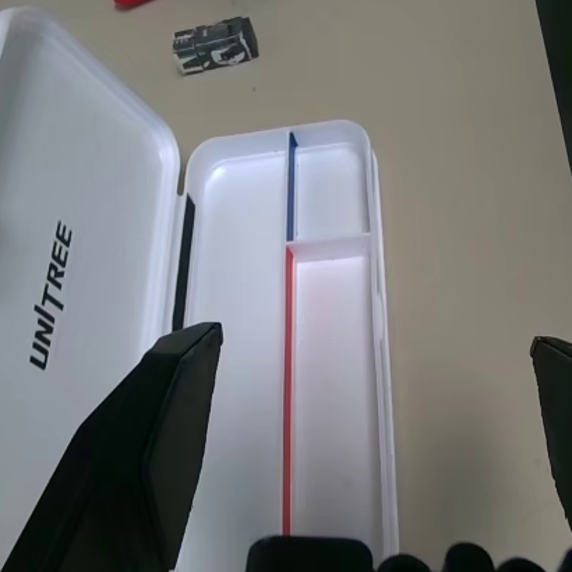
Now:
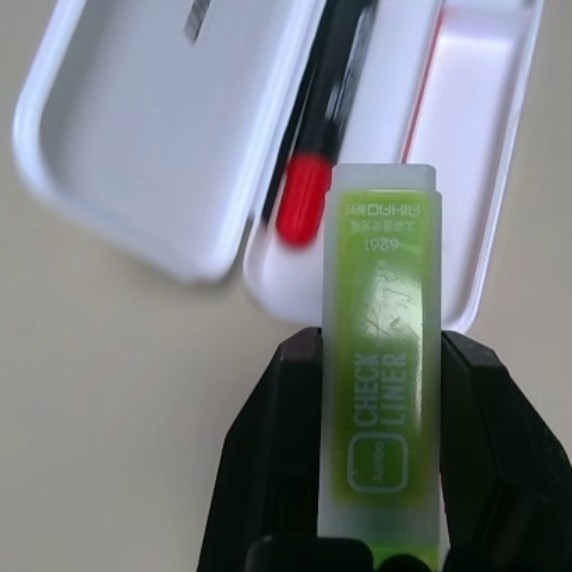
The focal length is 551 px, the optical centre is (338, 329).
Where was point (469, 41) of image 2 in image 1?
[325, 261]
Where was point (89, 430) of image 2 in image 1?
out of view
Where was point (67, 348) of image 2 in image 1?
out of view
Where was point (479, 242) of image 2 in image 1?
[382, 467]
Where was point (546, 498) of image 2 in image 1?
on the gripper
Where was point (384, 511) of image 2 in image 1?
out of view
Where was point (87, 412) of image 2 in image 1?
out of view
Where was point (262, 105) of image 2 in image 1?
hidden
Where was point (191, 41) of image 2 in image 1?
[42, 368]
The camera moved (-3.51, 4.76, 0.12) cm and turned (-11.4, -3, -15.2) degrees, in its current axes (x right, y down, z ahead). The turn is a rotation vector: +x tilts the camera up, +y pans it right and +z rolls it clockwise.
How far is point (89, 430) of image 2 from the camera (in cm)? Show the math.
Match in image 1: out of view, so can't triangulate
Estimated depth ≈ 21.1 cm
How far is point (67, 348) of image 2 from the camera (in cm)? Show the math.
Match in image 1: out of view, so can't triangulate
Estimated depth ≈ 22.0 cm
